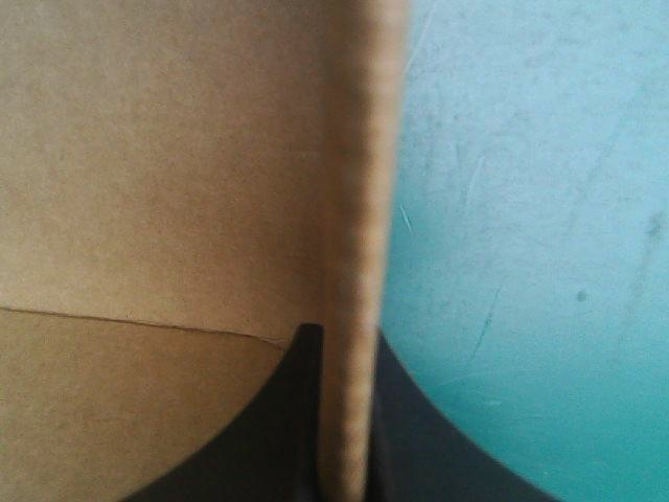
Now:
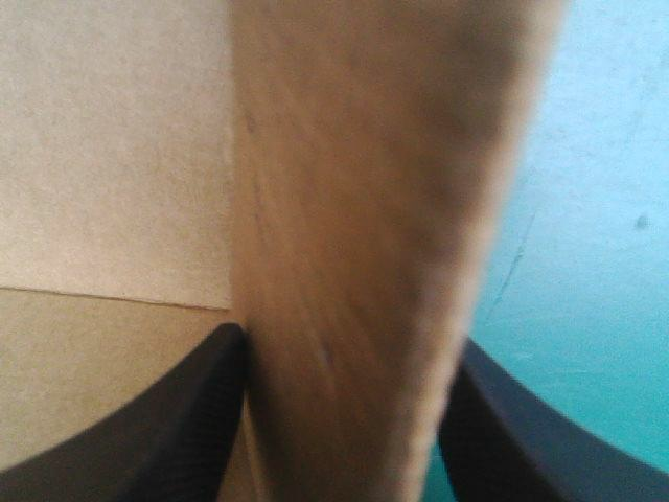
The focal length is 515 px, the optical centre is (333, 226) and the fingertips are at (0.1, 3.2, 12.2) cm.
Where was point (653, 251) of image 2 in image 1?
[591, 318]
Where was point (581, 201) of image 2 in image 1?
[535, 278]
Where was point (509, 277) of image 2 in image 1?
[482, 337]
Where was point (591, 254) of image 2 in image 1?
[544, 320]
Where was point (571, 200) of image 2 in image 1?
[527, 277]
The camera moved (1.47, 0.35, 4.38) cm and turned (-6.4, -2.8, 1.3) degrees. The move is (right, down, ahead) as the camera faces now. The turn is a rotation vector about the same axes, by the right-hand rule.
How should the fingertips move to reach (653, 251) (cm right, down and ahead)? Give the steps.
Same point in image 1: (591, 318)
Lens distortion: small
Without the rotation = (591, 318) rotated by (6.4, 2.8, -1.3) degrees = (621, 255)
Shift in x = 621 - 653 = -32 px
Pixels from centre = 621 - 333 = 288 px
Depth = (focal length · move right - pixels from centre · move ahead) / shift = (515 · 1.47 - 288 · 4.38) / (-32) = (757.05 - 1261.44) / (-32) = -504.39 / (-32) = 15.8 cm
Right of the camera ≈ 9.7 cm
Down from the camera ≈ 0.8 cm
Offset = (right, down, depth) - fingertips = (9.7, 0.8, 15.8) - (0.1, 3.2, 12.2) = (9.6, -2.4, 3.6) cm
Would closing now pinch that exact spot? no
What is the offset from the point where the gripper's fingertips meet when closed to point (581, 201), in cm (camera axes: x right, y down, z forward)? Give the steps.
Same point in image 1: (535, 278)
Lens distortion: small
Without the rotation = (535, 278) rotated by (6.4, 2.8, -1.3) degrees = (564, 216)
Shift in x = 564 - 581 = -17 px
Pixels from centre = 564 - 333 = 231 px
Depth = (focal length · move right - pixels from centre · move ahead) / shift = (515 · 1.47 - 231 · 4.38) / (-17) = (757.05 - 1011.78) / (-17) = -254.73 / (-17) = 15.0 cm
Right of the camera = (x - centre x) · depth / focal length = (581 - 333) · 15.0 / 515 = 7.2 cm
Down from the camera = (y - centre y) · depth / focal length = (201 - 226) · 15.0 / 515 = -0.7 cm
Offset = (right, down, depth) - fingertips = (7.2, -0.7, 15.0) - (0.1, 3.2, 12.2) = (7.1, -3.9, 2.8) cm
Would closing now pinch that exact spot? no
